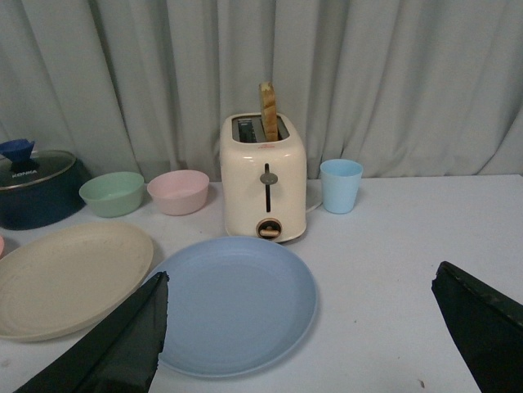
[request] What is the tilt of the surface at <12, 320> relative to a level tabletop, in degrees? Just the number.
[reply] 19
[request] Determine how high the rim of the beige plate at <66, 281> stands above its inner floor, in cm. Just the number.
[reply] 2.2
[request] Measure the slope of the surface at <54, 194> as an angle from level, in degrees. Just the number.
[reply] 87
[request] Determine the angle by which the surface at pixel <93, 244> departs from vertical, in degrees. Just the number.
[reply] 86
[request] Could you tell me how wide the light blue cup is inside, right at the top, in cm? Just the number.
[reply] 7.1
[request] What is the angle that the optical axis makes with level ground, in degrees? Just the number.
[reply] 30
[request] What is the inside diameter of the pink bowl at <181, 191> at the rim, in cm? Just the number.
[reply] 10.3
